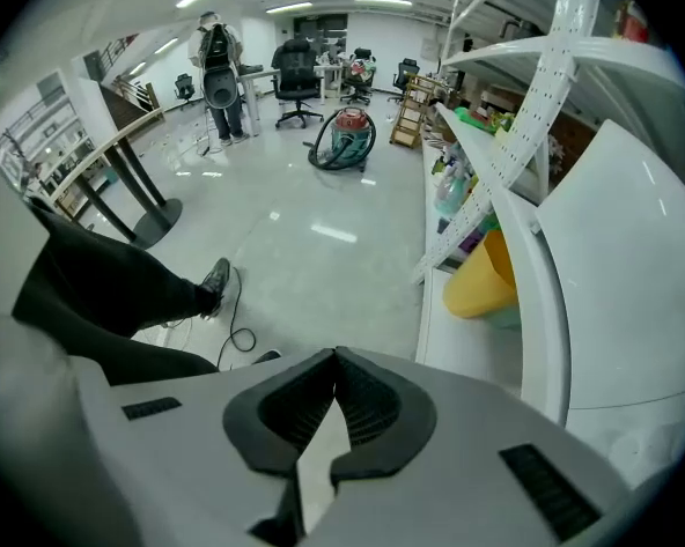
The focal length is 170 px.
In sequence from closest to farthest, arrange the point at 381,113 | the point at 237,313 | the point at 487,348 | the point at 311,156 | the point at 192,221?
the point at 487,348
the point at 237,313
the point at 192,221
the point at 311,156
the point at 381,113

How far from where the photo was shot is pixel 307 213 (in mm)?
1046

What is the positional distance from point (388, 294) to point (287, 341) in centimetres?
51.4

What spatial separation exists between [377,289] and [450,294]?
33.5 centimetres

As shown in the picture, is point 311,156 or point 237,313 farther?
point 311,156

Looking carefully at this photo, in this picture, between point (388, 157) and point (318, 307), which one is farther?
point (388, 157)

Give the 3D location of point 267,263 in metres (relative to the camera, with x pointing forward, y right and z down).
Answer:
(0.864, -0.389, -0.052)

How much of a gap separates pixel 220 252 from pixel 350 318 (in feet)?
2.63

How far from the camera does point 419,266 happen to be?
851 millimetres

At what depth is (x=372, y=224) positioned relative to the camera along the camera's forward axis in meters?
1.04

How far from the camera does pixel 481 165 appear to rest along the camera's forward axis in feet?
1.45

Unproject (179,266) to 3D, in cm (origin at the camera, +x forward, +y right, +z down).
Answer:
(80.0, -95.8, -2.7)

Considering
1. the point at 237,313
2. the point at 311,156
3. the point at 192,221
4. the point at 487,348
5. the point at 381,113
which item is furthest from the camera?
the point at 381,113

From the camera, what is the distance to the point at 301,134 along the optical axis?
166.8cm

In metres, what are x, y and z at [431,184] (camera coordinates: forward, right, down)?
(1.039, 0.611, -0.600)

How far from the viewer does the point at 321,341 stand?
2.360 feet

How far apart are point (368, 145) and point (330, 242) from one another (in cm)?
101.6

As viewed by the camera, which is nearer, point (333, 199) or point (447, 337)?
point (447, 337)

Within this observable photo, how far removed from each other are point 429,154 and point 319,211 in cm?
116.6

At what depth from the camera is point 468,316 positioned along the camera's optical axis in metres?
0.59

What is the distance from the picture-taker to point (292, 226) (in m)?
0.99

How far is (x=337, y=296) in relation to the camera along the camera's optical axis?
2.678 ft

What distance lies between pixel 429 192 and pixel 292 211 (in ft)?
2.98
